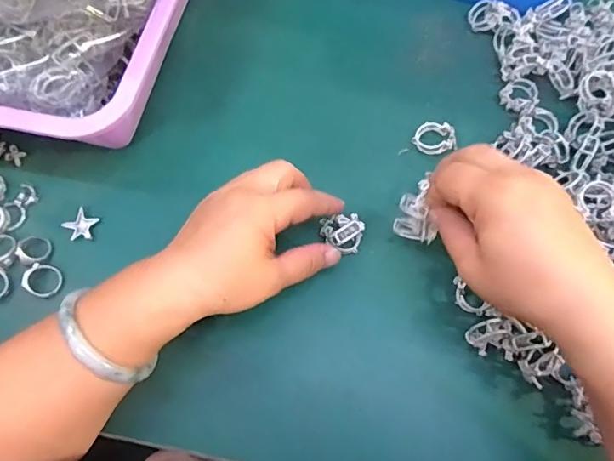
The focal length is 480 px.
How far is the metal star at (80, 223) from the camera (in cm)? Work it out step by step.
Edges: (71, 240), (96, 217)
Real size ~ 2.6 cm
Apparent size = sqrt((96 - 71)**2 + (240 - 217)**2) = 34 px
Distance from the camera = focal length * real size / apparent size = 480 * 2.6 / 34 = 36.7 cm
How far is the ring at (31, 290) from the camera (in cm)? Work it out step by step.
Edges: (21, 280), (63, 280)
Real size ~ 3.0 cm
Apparent size = 63 - 21 = 42 px
Distance from the camera = focal length * real size / apparent size = 480 * 3.0 / 42 = 34.3 cm
